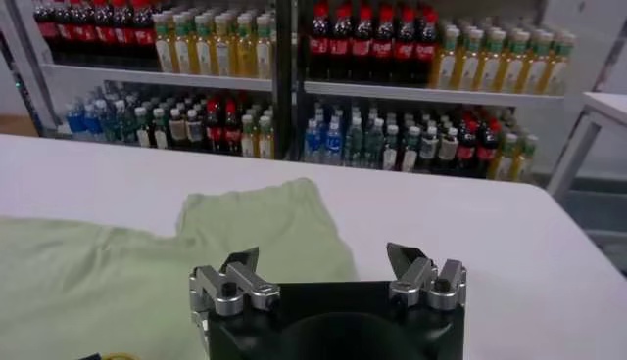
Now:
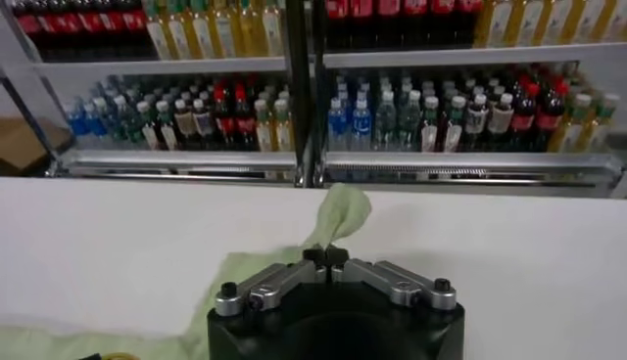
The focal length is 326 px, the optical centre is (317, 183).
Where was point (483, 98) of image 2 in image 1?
[434, 129]
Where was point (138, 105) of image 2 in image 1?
[136, 109]
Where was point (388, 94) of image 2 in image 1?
[357, 119]
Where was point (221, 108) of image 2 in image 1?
[212, 118]
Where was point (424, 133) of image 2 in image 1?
[386, 155]
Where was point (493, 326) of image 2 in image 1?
[385, 231]
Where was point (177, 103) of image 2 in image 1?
[172, 111]
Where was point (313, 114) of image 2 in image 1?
[292, 131]
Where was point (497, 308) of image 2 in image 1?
[389, 224]
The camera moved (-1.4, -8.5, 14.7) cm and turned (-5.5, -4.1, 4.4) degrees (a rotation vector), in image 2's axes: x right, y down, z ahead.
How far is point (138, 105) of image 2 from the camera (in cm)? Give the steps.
Same point in image 1: (136, 109)
Lens distortion: small
With the camera's turn undone = (136, 109) rotated by (5.5, 4.1, -4.4) degrees = (155, 92)
Parallax in x = 155 − 138 = 17 px
Pixels from centre = 155 − 317 = -162 px
Depth = (focal length × move right − pixels from centre × move ahead) ÷ parallax = (326 × (-1.4) − (-162) × 14.7) ÷ 17 = (-456.4 − (-2381.4)) ÷ 17 = 1925 ÷ 17 = 113.2 cm
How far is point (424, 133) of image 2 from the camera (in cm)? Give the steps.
Same point in image 1: (386, 155)
Lens distortion: small
With the camera's turn undone = (386, 155) rotated by (5.5, 4.1, -4.4) degrees = (408, 116)
Parallax in y = 116 − 133 = -17 px
Pixels from centre = 116 − 183 = -67 px
Depth = (focal length × move down − pixels from centre × move ahead) ÷ parallax = (326 × (-8.5) − (-67) × 14.7) ÷ (-17) = (-2771 − (-984.9)) ÷ (-17) = -1786.1 ÷ (-17) = 105.1 cm
